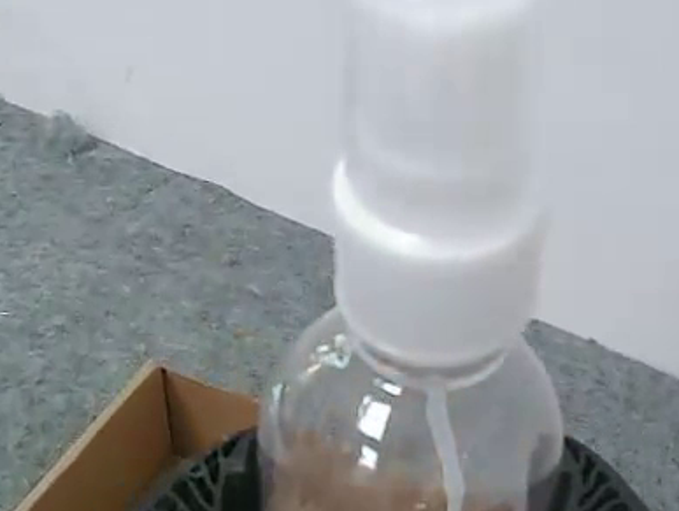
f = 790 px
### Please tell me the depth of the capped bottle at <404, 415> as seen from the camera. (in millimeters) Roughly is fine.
103

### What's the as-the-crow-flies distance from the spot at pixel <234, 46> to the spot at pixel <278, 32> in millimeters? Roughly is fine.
30

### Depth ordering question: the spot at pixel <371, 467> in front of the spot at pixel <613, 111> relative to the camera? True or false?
True

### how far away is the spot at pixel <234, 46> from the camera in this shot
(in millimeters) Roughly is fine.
419

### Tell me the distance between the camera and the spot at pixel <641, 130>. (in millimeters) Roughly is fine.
330

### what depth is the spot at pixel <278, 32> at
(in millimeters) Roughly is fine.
400

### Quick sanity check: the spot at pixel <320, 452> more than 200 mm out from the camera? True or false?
False

